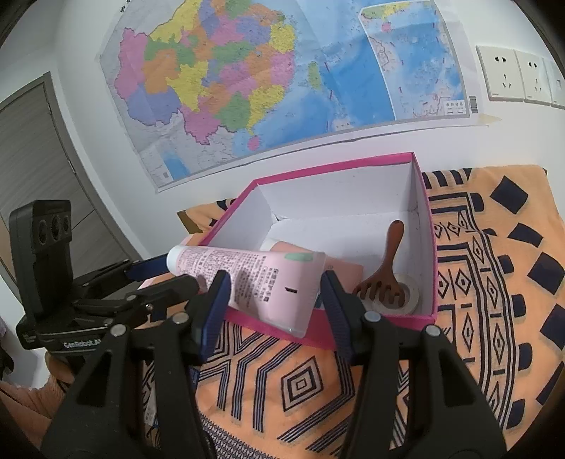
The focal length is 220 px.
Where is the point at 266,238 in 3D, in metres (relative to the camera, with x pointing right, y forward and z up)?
(-0.016, 0.431, -0.032)

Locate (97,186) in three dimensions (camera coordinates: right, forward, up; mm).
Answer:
(-1137, 1051, 228)

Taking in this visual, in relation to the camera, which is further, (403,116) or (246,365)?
(403,116)

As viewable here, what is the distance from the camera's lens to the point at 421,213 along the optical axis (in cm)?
24.1

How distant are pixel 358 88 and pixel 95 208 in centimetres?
150.3

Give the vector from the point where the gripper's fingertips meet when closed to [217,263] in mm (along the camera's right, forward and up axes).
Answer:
(-42, 23, 6)

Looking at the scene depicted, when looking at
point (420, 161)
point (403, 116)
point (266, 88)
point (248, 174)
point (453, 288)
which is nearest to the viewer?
point (453, 288)

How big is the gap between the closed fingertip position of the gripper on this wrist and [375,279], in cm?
15.8

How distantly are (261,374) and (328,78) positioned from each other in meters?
0.42

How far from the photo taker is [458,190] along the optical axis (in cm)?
24.4

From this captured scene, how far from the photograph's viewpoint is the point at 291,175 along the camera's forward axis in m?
0.37

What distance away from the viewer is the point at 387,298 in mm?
209

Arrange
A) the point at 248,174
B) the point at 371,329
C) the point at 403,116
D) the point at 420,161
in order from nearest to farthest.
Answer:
the point at 371,329 → the point at 403,116 → the point at 420,161 → the point at 248,174

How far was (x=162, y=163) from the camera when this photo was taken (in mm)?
615

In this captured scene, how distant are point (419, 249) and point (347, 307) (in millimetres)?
234

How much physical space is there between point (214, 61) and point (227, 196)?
0.34 m

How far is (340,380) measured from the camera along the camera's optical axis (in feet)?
0.56

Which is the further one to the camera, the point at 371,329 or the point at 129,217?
the point at 129,217

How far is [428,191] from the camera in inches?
10.92

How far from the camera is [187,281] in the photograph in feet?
0.46

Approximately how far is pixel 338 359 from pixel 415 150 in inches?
12.58

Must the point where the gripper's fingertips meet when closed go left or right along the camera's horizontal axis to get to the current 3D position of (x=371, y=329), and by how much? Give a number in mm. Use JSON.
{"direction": "right", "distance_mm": 34}

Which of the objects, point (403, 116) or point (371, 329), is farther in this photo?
point (403, 116)

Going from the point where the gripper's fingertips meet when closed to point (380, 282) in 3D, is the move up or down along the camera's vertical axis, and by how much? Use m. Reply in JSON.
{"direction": "down", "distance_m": 0.033}

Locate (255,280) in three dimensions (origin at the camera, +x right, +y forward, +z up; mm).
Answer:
(-12, 131, -36)

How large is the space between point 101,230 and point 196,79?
124.1 cm

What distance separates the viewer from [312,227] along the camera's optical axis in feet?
1.29
